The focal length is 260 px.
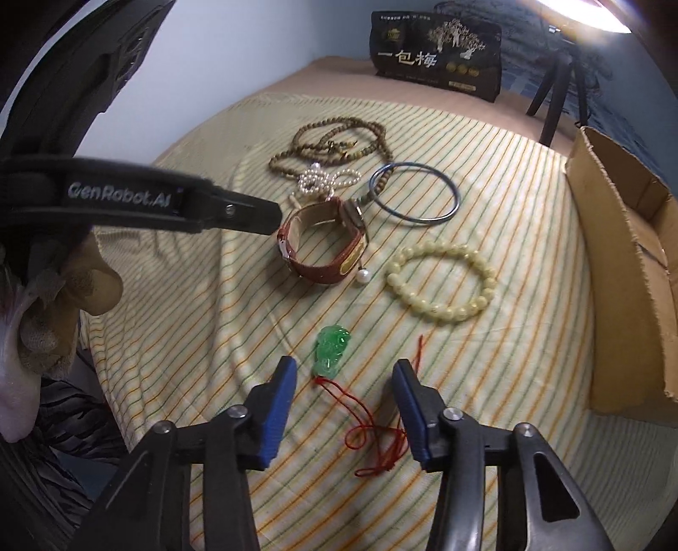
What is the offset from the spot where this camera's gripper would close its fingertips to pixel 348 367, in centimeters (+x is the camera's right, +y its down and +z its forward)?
(0.3, 0.2, 0.4)

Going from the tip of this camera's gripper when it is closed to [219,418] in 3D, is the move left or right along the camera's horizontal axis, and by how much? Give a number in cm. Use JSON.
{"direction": "left", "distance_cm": 4.0}

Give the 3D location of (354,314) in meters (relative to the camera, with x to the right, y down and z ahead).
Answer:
(0.008, 0.011, 0.147)

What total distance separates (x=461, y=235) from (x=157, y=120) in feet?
1.738

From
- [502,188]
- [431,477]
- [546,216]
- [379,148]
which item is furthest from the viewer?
[379,148]

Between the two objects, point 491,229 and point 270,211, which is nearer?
point 270,211

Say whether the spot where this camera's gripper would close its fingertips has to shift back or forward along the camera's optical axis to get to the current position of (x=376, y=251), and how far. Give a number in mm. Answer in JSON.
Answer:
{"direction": "forward", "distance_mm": 36}

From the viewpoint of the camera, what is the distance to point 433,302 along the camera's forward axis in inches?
5.60

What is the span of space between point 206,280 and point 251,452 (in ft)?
0.503

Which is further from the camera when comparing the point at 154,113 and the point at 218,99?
the point at 218,99

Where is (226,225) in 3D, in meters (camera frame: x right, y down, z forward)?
(-0.056, -0.034, 0.116)

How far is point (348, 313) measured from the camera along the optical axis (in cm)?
14.8

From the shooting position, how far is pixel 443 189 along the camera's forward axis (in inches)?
7.26

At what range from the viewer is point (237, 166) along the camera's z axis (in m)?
0.248

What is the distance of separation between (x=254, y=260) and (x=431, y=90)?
0.403 metres

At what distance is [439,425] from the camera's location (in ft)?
0.235

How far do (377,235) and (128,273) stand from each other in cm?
25.1

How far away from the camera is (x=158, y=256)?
0.686 ft

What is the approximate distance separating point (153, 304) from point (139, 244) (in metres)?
0.102

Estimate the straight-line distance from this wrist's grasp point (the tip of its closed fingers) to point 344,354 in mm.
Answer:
9

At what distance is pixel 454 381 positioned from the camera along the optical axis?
0.120 m

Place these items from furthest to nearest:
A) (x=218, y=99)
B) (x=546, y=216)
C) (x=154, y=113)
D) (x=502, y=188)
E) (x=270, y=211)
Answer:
(x=218, y=99)
(x=154, y=113)
(x=502, y=188)
(x=546, y=216)
(x=270, y=211)

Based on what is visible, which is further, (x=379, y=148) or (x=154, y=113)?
(x=154, y=113)

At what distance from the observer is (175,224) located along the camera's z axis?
0.071m

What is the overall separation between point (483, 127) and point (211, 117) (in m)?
0.477

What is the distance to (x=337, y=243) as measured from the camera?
0.570 feet

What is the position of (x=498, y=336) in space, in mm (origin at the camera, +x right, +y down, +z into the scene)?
(88, 23, 126)
